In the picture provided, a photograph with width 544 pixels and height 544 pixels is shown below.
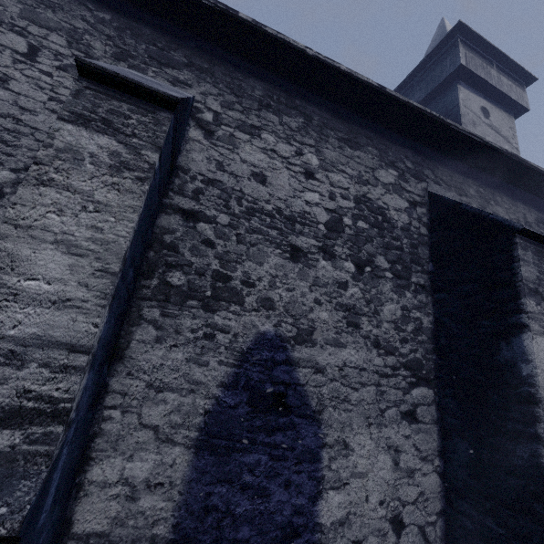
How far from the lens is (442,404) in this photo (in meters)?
3.54

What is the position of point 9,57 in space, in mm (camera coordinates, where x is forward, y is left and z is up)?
(2841, 2512, 2057)

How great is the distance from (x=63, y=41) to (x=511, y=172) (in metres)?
6.84

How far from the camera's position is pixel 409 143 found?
474 cm

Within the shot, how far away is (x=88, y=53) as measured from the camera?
10.3 feet

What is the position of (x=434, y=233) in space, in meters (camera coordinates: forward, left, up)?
(4.28, -2.39, 0.57)

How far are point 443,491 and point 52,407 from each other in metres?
3.96

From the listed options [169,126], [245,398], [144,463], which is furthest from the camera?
[245,398]

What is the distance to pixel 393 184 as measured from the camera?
4.34m

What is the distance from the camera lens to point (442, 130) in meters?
4.56

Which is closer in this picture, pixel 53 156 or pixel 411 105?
pixel 53 156

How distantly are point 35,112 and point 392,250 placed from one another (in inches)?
167

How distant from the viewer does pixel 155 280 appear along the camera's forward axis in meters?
2.76

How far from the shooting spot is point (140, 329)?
8.55ft

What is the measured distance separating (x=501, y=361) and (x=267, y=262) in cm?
269

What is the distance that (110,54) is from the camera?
3.24 metres

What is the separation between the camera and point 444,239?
4.08 metres

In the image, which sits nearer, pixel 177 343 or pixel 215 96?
pixel 177 343

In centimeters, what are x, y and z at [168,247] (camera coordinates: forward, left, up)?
(289, 102, 24)

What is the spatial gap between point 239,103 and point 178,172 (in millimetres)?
1325

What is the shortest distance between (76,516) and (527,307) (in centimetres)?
435

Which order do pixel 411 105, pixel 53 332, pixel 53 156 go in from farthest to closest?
pixel 411 105
pixel 53 156
pixel 53 332

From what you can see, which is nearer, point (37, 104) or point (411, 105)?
point (37, 104)
